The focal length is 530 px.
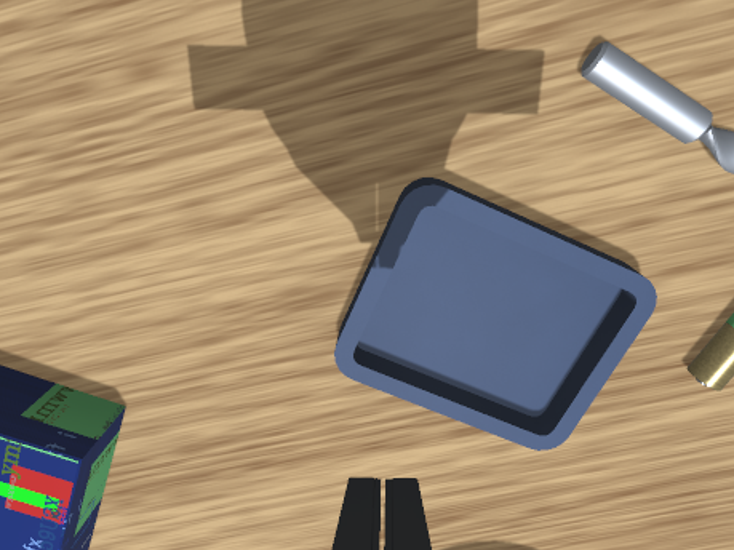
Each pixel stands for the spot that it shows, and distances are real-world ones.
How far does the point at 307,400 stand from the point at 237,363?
0.034 m

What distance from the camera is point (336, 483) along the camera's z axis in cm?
24.4

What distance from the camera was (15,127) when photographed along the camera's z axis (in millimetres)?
195

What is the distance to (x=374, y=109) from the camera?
0.615ft

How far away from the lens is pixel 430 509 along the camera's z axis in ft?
0.809

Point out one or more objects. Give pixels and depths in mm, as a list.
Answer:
- tray (490,317): 209 mm

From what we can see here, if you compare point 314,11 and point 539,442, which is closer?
point 314,11

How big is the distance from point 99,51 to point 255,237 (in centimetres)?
8.2

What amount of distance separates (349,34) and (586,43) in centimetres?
8.0

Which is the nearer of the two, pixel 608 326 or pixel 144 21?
pixel 144 21

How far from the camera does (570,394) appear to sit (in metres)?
0.209

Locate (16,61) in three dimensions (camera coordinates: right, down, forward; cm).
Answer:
(-12.2, -7.4, 18.8)

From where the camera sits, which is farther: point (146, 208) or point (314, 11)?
point (146, 208)

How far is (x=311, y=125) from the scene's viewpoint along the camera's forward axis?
190 mm

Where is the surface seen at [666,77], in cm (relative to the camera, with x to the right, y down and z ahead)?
(10.3, -6.8, 18.0)

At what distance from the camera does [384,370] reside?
20.8 centimetres

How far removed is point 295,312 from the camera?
215mm
